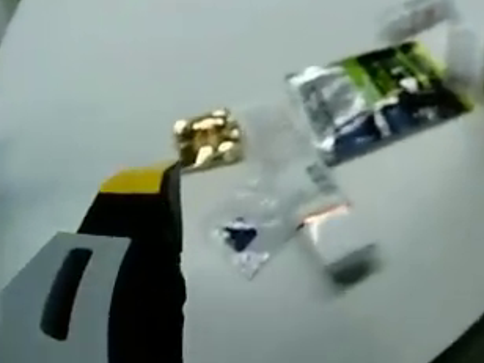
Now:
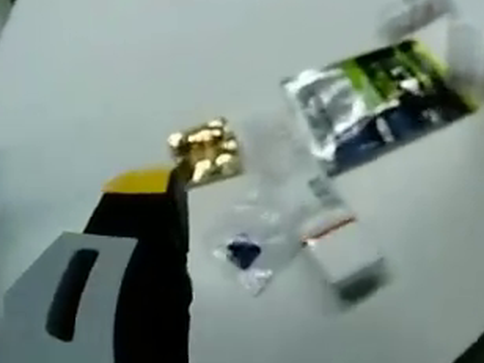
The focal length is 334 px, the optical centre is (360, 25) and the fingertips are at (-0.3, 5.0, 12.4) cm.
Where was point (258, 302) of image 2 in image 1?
[252, 285]
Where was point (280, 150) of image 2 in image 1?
[282, 139]
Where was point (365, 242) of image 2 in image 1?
[359, 228]
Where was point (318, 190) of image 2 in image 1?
[315, 176]
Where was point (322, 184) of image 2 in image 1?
[320, 170]
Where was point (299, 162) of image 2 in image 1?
[299, 151]
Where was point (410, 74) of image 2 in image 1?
[410, 74]
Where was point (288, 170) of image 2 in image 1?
[288, 157]
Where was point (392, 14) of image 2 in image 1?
[392, 18]
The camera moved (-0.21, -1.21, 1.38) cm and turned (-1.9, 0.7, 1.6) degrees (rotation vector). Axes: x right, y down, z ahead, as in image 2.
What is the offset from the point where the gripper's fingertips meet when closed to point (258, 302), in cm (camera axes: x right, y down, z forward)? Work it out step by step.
Same point in image 1: (252, 285)
Lens distortion: too large to triangulate
Estimated depth ≈ 15.6 cm
Right of the camera ≈ -6.8 cm
Down from the camera ≈ 18.3 cm
Offset = (right, down, depth) - fingertips = (-6.8, 18.3, 15.6) - (-0.3, 5.0, 12.4) = (-6.5, 13.3, 3.2) cm
Would the fingertips close on that exact spot? no
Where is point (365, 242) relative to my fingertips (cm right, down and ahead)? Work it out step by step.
Same point in image 1: (359, 228)
Lens distortion: too large to triangulate
Estimated depth ≈ 17.5 cm
Right of the camera ≈ 0.3 cm
Down from the camera ≈ 13.4 cm
Offset = (right, down, depth) - fingertips = (0.3, 13.4, 17.5) - (-0.3, 5.0, 12.4) = (0.6, 8.4, 5.1) cm
Would the fingertips close on that exact spot? no
